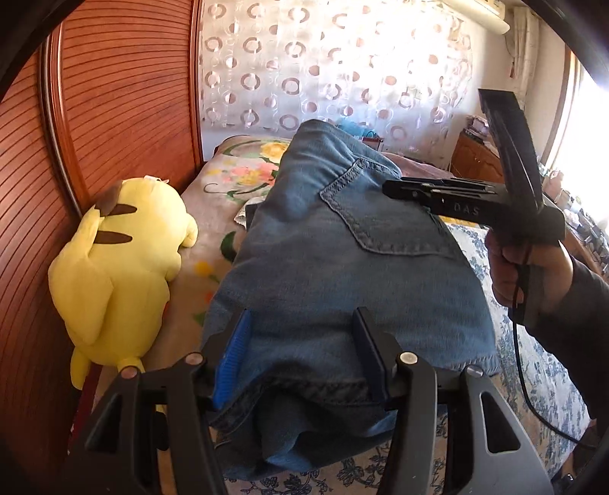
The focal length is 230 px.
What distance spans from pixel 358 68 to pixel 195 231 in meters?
1.760

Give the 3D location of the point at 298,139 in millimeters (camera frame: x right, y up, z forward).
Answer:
(-4, 107, 203)

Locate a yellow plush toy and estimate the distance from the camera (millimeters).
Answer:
[121, 259], 322 millimeters

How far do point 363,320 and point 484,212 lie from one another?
118 millimetres

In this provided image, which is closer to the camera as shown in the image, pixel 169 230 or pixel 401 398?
pixel 401 398

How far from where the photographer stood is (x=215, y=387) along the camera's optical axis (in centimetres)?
6.2

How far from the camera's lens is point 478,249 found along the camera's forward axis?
305 mm

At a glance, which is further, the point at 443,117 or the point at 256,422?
the point at 443,117

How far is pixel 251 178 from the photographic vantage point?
83.0 cm

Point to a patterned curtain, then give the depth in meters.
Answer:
[323,76], 1.419 meters

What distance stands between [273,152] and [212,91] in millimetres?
1116

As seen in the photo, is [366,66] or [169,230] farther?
[366,66]

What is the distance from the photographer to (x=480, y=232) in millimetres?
338

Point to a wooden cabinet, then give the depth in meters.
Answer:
(476, 159), 1.482 meters

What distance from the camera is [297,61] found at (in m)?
1.326

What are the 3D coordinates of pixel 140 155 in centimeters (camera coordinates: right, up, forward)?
(-49.9, 30.1, 54.3)

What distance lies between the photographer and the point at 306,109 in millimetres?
1624

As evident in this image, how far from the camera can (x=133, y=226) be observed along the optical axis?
1.161ft

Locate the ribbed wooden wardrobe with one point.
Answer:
(115, 95)

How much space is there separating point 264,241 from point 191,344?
0.318 meters

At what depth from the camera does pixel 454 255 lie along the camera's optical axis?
137mm
